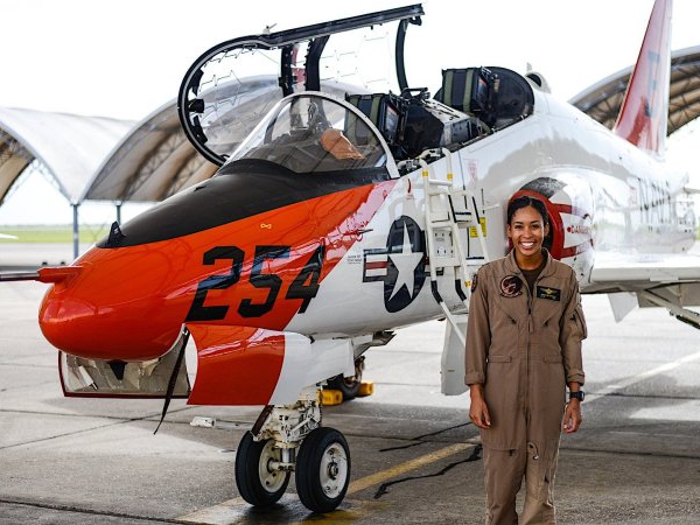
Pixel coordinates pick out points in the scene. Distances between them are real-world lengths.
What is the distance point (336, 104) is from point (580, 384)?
2870 mm

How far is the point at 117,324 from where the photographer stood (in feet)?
17.6

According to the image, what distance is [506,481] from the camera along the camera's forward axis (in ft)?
15.1

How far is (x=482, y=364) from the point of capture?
4.65m

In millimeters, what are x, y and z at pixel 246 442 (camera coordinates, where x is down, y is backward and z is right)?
(1061, -6402, -607)

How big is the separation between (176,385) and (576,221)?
3.61 m

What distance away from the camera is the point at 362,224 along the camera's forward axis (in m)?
6.41

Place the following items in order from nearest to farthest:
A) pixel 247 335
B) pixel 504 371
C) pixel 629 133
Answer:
pixel 504 371, pixel 247 335, pixel 629 133

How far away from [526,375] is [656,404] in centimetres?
637

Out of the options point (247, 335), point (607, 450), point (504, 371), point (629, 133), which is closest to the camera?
point (504, 371)

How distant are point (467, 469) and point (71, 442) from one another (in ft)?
10.6

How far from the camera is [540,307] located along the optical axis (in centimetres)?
461

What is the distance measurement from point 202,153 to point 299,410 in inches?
109

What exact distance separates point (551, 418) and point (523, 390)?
0.18 m

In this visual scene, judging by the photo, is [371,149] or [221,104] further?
[221,104]

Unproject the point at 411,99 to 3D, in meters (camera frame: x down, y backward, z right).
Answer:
(-1.18, -7.83, 0.44)

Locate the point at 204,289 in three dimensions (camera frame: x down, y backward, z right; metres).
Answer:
(0.14, -5.56, -0.74)

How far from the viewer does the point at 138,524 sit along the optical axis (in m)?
6.06

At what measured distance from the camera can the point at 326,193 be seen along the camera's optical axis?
6.31 m

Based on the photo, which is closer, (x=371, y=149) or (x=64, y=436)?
(x=371, y=149)

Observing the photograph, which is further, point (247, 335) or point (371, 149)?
point (371, 149)

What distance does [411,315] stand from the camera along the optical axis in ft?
22.7

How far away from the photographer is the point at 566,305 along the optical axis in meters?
4.67
